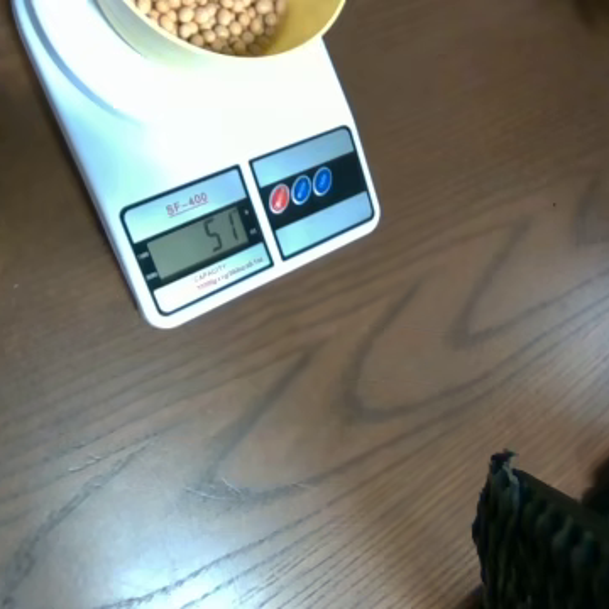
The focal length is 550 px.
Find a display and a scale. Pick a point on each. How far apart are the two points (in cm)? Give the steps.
Display: pixel (212, 235), depth ≈ 27.5 cm
Scale: pixel (219, 158), depth ≈ 27.4 cm
Offset across the image ≈ 3.9 cm
Depth offset = 27.5 − 27.4 = 0.1 cm
Total distance = √(offset across the image² + depth offset²) = √(3.9² + 0.1²) = 3.9 cm
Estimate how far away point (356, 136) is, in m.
0.309
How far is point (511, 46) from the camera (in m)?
0.390
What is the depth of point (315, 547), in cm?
31.0
